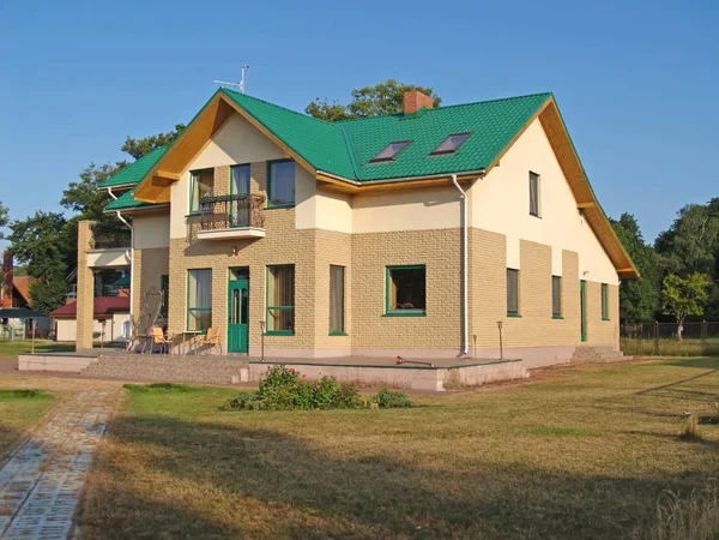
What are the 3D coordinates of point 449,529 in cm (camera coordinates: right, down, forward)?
(69, 196, 639)

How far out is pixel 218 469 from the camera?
8.68 m

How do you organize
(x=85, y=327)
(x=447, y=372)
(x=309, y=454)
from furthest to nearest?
1. (x=85, y=327)
2. (x=447, y=372)
3. (x=309, y=454)

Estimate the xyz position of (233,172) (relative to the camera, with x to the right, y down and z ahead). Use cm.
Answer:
(-380, -294, 2539)

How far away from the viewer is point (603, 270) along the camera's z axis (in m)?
34.9

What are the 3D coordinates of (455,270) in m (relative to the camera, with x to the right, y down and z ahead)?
(2.62, 0.02, 22.94)

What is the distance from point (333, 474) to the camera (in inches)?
332

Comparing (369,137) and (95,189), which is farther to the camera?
(95,189)

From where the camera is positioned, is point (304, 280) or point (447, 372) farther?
point (304, 280)

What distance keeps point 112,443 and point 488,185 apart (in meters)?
15.6

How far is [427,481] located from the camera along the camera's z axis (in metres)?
8.05

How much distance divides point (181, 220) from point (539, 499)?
20.6 metres

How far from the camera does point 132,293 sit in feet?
95.6

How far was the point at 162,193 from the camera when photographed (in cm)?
2731

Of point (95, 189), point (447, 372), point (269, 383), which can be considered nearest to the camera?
point (269, 383)

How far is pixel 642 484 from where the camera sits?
26.0 ft

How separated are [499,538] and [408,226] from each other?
17.9 metres

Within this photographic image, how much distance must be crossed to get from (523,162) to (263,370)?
10.7m

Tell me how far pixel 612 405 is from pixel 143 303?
723 inches

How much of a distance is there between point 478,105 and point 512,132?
298cm

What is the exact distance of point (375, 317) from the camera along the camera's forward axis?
24172mm

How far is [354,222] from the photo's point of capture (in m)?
24.8

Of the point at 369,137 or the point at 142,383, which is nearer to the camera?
the point at 142,383
